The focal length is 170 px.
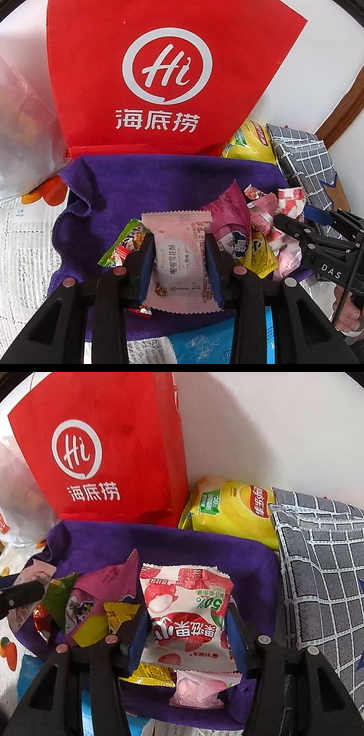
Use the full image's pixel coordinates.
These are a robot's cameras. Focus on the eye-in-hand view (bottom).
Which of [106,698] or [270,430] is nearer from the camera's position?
[106,698]

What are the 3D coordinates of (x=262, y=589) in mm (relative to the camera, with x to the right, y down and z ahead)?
(83, 36, 161)

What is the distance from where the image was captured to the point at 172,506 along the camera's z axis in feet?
0.67

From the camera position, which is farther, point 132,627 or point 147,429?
point 147,429

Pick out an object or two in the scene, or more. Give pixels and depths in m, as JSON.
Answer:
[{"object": "white wall", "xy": [282, 428], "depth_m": 0.180}, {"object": "soft pink pouch", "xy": [201, 689], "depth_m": 0.104}, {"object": "yellow chips bag", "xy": [235, 515], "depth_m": 0.218}, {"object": "grey checked fabric bag", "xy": [333, 568], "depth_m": 0.168}, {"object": "yellow wrapper", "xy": [154, 673], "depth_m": 0.123}, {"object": "white-and-red strawberry packet", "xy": [187, 613], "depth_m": 0.099}]

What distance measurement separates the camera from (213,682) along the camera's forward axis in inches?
3.98

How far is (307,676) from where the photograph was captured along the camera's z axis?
4.3 cm

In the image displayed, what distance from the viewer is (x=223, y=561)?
0.20m

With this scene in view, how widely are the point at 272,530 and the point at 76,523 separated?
30.2cm

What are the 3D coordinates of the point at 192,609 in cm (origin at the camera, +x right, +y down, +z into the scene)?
(0.6, 3.3, 9.9)

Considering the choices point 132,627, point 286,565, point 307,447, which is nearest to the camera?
point 132,627

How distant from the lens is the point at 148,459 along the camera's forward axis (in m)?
0.15

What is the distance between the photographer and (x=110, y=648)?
68 millimetres

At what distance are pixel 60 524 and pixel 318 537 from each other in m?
0.41

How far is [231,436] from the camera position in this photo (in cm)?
21.7

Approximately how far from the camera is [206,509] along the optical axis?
0.22 metres

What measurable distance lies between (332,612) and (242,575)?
0.13 meters

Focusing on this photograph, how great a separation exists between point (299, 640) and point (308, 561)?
0.280 ft
